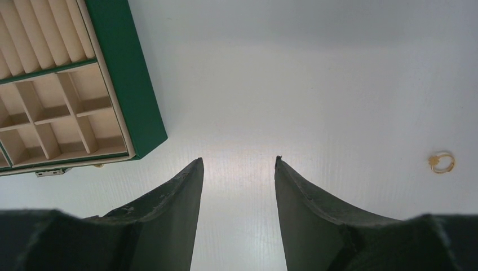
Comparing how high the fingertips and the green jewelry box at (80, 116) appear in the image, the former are lower.
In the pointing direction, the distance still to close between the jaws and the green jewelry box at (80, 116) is 0.078 m.
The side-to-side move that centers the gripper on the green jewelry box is 0.151 m to the left.
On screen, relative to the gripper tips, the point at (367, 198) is lower.
